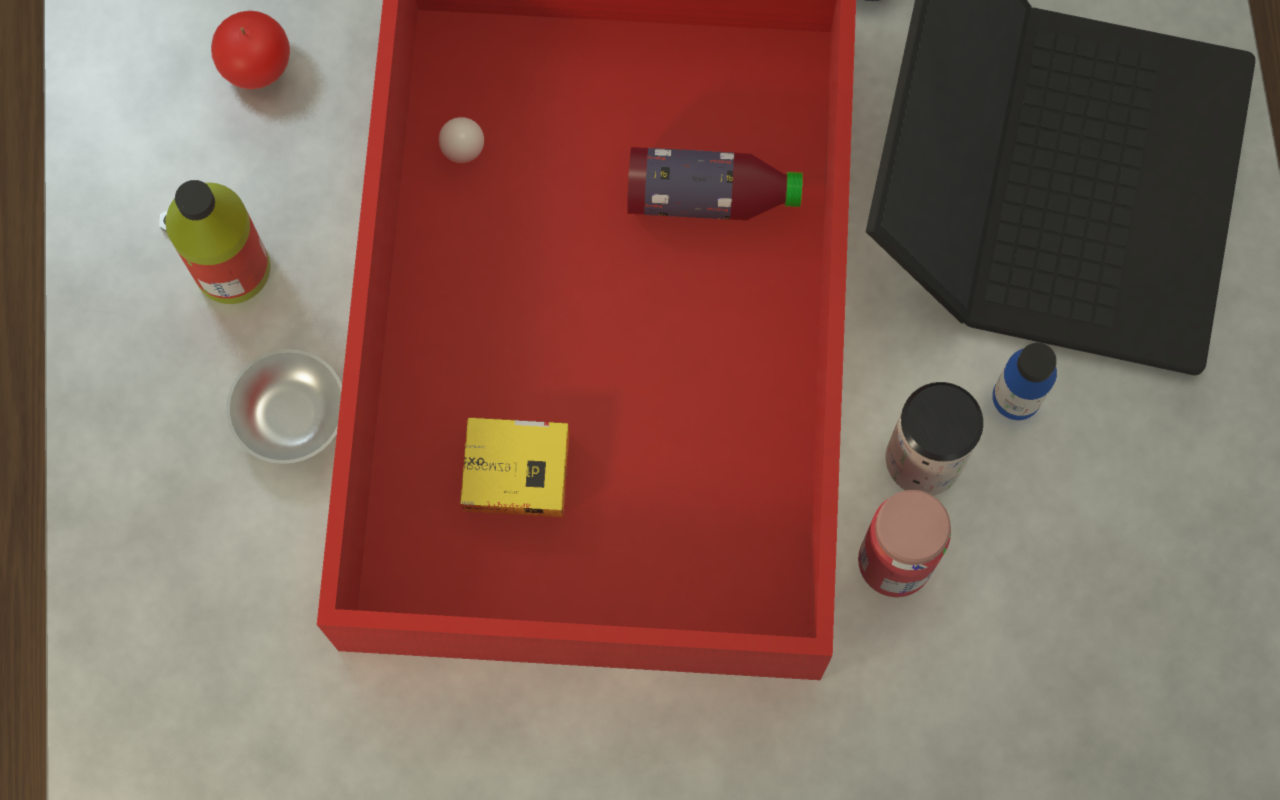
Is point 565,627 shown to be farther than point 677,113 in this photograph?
No

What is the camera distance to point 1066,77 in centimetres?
189.2

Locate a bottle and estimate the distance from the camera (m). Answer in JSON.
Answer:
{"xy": [1025, 381], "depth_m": 1.735}

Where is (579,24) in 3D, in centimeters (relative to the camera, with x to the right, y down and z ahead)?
(-5.5, -33.9, 192.0)

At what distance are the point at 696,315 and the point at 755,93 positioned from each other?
0.710 ft

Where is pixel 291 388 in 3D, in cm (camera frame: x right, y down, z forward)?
(-29.9, -1.0, 182.2)

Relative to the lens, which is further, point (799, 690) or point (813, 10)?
point (813, 10)

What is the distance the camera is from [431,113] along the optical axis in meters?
1.896

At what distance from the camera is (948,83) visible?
178.0 centimetres

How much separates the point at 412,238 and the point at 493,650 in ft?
1.260

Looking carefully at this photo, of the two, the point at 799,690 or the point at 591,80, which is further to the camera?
the point at 591,80

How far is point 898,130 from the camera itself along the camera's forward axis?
5.609ft

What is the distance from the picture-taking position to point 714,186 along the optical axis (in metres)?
1.815

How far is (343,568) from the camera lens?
1.680m

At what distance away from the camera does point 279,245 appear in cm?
186.4

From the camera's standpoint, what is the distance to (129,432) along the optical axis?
1.816 meters

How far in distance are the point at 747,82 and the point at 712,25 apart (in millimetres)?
64

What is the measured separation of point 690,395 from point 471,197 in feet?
0.869
